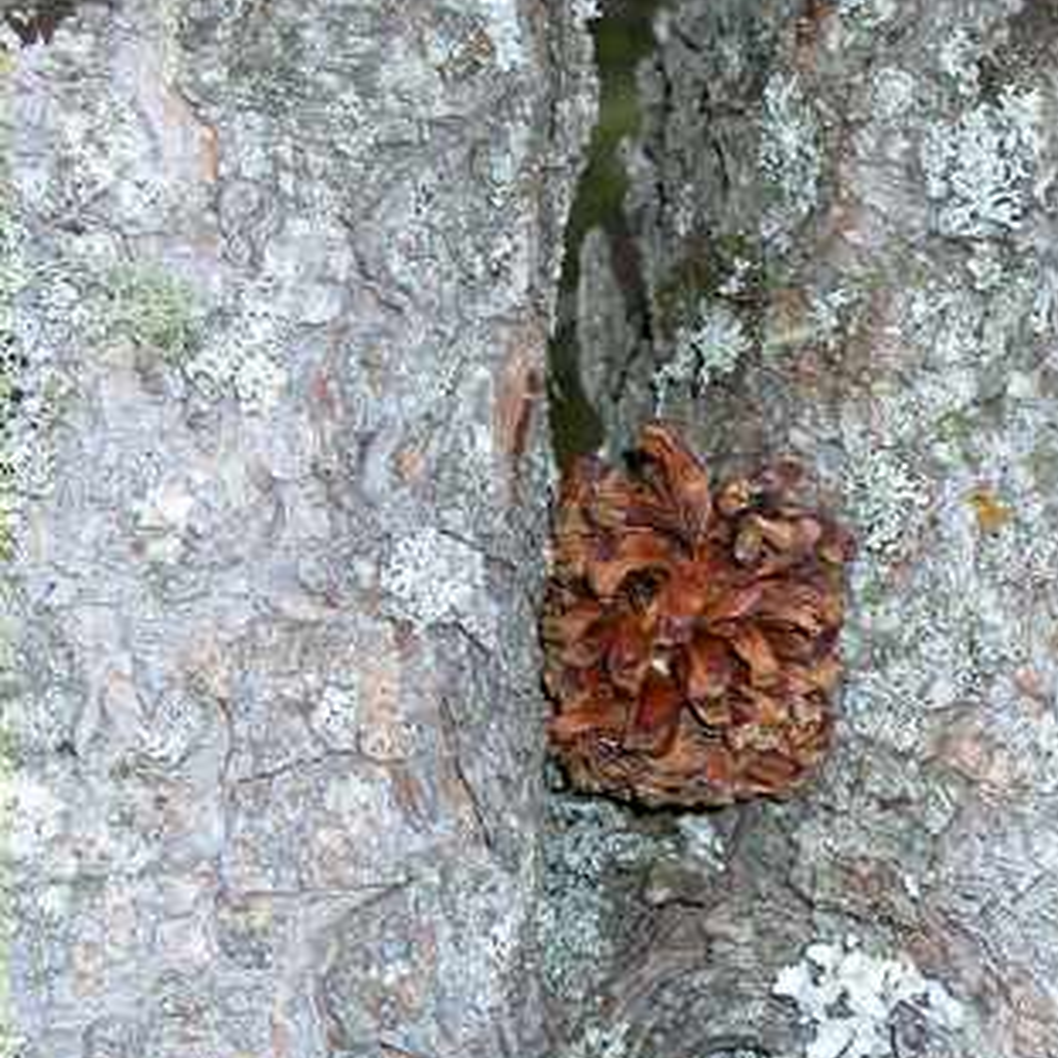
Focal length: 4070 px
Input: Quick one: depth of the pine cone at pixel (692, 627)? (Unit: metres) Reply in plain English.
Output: The pine cone at pixel (692, 627) sits 0.657 metres from the camera.
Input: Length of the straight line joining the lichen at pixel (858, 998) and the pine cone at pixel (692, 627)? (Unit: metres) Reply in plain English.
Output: The actual distance between the lichen at pixel (858, 998) and the pine cone at pixel (692, 627) is close to 0.065 metres.
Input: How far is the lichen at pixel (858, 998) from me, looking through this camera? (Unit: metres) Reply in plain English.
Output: The photo places the lichen at pixel (858, 998) at a depth of 0.654 metres.
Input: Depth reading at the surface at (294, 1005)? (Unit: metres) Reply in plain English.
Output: The range from the camera to the surface at (294, 1005) is 0.615 metres.
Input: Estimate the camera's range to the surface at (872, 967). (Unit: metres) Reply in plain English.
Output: The distance between the lens and the surface at (872, 967) is 0.656 metres.
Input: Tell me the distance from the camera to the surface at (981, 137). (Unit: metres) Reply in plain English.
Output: The camera is separated from the surface at (981, 137) by 0.655 metres.
